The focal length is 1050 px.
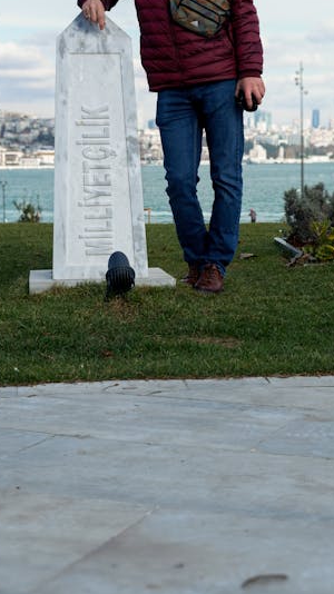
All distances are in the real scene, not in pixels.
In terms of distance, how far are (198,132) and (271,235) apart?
6.20 meters

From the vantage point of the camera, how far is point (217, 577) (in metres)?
2.09

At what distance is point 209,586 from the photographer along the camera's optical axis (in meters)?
2.05

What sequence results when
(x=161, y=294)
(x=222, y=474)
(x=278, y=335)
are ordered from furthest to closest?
(x=161, y=294) > (x=278, y=335) > (x=222, y=474)

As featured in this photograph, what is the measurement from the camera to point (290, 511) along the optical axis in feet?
8.32

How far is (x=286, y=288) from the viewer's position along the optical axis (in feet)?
24.6

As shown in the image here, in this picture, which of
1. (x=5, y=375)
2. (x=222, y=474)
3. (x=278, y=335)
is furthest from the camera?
(x=278, y=335)

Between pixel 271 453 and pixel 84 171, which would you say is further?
pixel 84 171

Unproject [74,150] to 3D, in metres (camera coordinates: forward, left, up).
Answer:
(7.58, 0.67, 1.05)

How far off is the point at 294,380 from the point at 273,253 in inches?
240

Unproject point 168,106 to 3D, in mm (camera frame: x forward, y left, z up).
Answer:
(7214, -11, 1313)

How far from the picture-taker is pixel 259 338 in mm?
5768

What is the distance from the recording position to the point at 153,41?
23.4ft

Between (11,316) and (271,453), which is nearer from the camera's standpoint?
(271,453)

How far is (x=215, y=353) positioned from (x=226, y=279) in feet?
9.50

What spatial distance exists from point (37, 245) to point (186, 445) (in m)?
8.65

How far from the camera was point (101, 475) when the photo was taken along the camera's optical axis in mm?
2930

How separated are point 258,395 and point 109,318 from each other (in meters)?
2.25

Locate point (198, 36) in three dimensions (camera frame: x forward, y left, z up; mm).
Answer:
(7013, -212, 1750)

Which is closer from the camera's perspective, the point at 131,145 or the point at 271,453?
the point at 271,453

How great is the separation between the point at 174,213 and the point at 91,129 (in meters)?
0.88

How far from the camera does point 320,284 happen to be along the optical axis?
772 cm

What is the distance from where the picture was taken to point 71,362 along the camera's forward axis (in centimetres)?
511
